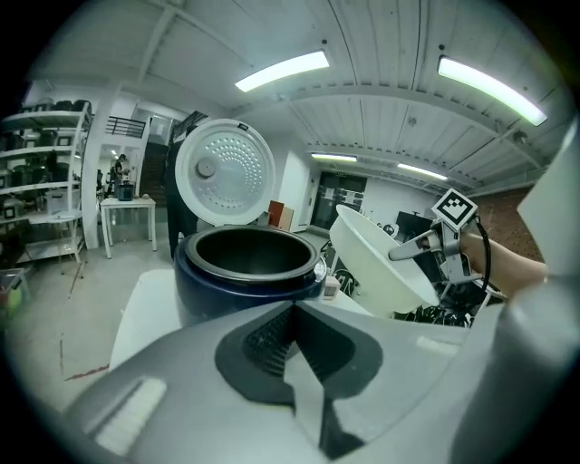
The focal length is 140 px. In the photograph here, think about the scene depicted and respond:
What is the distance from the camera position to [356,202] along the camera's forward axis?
15.524ft

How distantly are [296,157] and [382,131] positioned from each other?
7.270 feet

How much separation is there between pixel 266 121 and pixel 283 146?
74.1 cm

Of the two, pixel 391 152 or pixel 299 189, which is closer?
pixel 391 152

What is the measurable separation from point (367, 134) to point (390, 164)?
5.097 feet

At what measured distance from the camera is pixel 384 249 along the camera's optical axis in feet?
0.891

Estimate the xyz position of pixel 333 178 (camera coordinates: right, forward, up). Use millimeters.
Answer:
(1623, 4985, 2155)

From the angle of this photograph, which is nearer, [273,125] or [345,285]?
[345,285]

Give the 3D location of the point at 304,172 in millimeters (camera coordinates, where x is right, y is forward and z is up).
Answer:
(433, 4093, 1952)

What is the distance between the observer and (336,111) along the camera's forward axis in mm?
1881

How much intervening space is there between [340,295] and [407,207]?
16.920ft

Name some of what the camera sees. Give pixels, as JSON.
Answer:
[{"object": "tray", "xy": [381, 263]}, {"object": "cooker", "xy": [246, 273]}]

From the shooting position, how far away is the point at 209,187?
281mm

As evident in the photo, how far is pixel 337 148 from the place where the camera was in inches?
125.68

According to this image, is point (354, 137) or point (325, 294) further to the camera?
point (354, 137)

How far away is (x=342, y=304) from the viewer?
44.2 cm

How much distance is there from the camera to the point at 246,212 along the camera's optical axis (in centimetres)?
36.7

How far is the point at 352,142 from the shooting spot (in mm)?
2827
